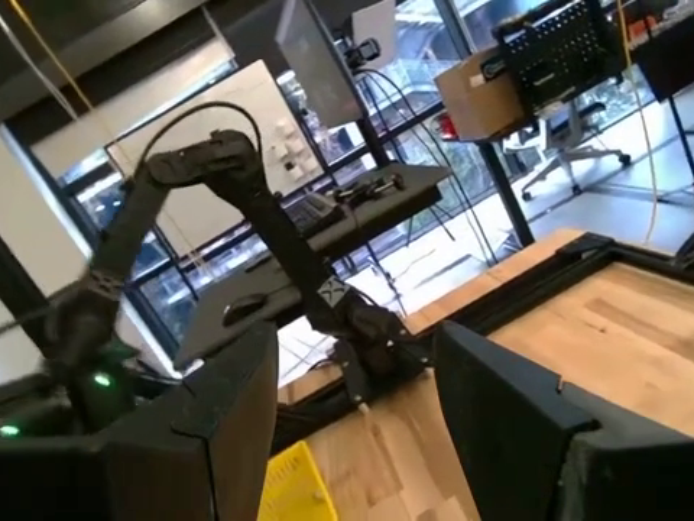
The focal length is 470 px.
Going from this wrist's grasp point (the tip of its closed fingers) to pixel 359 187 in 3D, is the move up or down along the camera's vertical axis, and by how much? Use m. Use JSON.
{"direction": "up", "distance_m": 0.213}

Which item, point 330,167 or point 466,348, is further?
point 330,167

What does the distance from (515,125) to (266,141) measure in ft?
5.387

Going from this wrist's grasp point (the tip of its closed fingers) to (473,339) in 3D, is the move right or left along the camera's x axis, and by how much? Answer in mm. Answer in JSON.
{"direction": "right", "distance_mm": 22}

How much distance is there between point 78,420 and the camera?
45.0cm

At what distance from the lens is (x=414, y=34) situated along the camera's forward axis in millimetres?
3481

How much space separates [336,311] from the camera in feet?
2.107

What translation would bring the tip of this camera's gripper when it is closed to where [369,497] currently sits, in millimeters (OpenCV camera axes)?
(20, 242, 405)

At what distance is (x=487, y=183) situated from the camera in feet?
11.731

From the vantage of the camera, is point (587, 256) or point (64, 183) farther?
point (64, 183)

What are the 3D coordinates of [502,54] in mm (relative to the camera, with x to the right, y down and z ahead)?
(691, -921, 2125)

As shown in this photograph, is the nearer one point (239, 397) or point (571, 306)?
point (239, 397)

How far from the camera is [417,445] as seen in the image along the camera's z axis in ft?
1.817

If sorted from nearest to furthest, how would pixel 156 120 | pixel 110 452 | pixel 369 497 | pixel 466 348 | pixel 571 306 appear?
pixel 110 452, pixel 466 348, pixel 369 497, pixel 571 306, pixel 156 120

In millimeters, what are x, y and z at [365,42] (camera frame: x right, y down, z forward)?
(49, -610, 1311)

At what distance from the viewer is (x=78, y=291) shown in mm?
456

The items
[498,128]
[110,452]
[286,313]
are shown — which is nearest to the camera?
[110,452]

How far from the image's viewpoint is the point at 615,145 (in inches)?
130.73

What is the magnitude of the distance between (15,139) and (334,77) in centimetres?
318.7

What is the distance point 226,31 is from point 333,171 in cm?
123.7

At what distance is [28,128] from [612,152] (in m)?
4.027

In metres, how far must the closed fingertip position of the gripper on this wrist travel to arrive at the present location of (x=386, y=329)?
0.573

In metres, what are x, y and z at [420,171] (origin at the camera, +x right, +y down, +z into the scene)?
(0.178, -0.220, 1.170)

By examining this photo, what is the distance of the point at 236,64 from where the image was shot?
3.253 meters

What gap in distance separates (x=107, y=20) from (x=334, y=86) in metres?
2.790

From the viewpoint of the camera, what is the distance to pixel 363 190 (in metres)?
1.216

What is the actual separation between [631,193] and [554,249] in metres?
2.389
